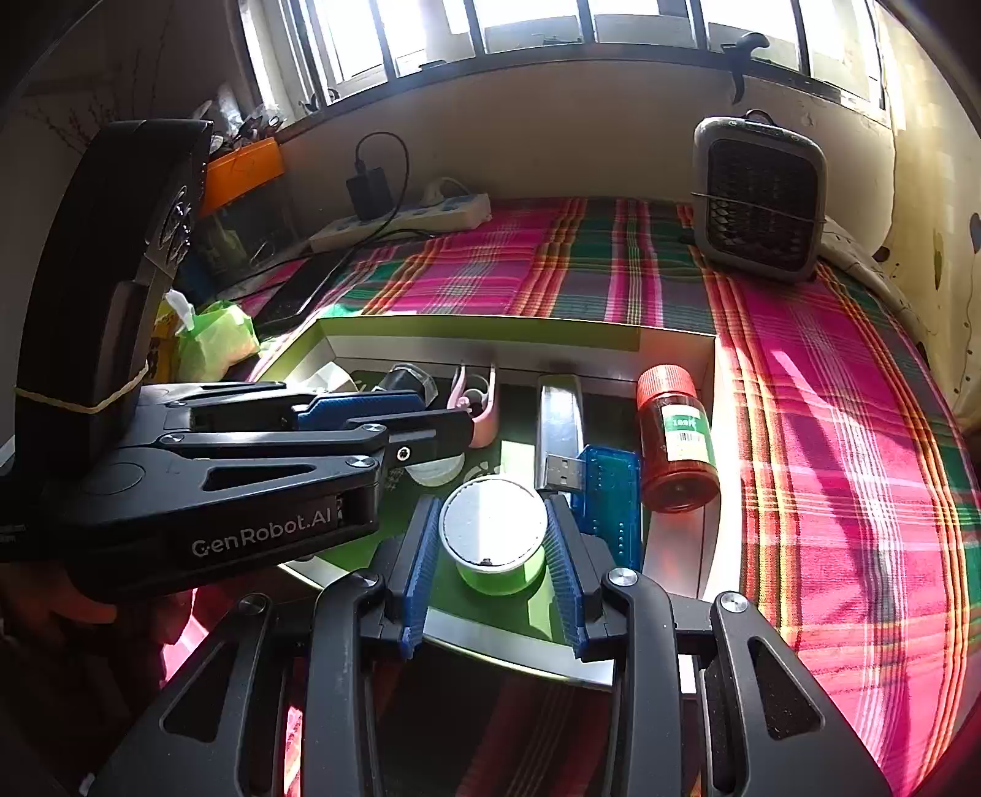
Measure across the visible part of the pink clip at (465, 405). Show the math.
Real size ≈ 2.3 cm
Edge pixels: (447, 406), (497, 405)
Size in the image = sqrt((497 - 447)^2 + (406 - 405)^2) = 50 px
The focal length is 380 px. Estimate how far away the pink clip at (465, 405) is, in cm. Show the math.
Depth = focal length * real size / size in the image = 380 * 2.3 / 50 = 17.5 cm
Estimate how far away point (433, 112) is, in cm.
38.6
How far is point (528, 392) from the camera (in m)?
0.192
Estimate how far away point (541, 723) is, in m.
0.091
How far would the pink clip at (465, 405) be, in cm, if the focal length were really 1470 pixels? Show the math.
Depth = focal length * real size / size in the image = 1470 * 2.3 / 50 = 67.6 cm
